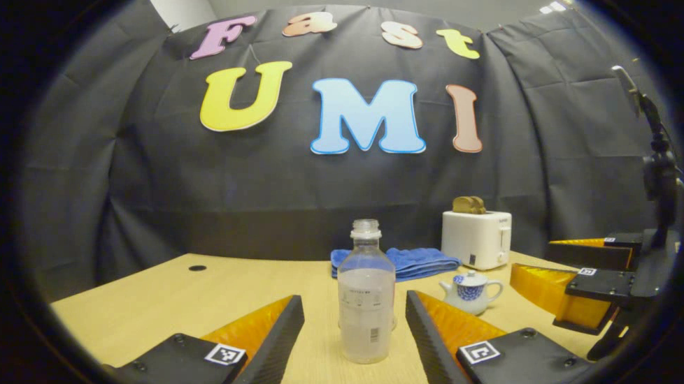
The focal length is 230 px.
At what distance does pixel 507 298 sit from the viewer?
0.967 feet

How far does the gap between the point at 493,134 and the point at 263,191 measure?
86.0 cm

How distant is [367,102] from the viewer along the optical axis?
0.70 metres

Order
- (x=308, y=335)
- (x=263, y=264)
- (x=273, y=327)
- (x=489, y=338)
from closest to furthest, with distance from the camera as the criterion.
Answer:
(x=489, y=338) < (x=273, y=327) < (x=308, y=335) < (x=263, y=264)

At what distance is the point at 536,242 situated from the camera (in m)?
0.62

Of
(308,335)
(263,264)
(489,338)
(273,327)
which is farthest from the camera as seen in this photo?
(263,264)

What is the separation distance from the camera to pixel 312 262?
2.126 ft

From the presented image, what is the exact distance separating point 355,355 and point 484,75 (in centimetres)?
114.9

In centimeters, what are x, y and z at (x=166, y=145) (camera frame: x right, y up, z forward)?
(-71.5, 22.3, 68.1)

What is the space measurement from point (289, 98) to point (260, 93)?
11.5 centimetres

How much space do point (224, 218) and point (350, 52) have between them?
2.761 ft

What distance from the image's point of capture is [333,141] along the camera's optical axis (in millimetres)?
674

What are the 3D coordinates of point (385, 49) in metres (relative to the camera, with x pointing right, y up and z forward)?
(0.168, 0.663, 0.726)

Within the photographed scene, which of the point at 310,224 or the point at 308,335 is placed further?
the point at 310,224

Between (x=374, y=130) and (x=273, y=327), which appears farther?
(x=374, y=130)

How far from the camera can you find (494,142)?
2.248 ft

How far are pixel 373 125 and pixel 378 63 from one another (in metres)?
0.32

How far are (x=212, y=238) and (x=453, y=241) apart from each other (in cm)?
77.7

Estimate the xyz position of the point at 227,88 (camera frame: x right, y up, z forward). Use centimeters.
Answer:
(-44.5, 46.1, 69.8)

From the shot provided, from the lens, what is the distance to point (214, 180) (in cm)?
67.0

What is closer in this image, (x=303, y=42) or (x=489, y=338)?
(x=489, y=338)

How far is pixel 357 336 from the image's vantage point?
19.9cm

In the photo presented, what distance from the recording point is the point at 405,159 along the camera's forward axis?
0.68 m
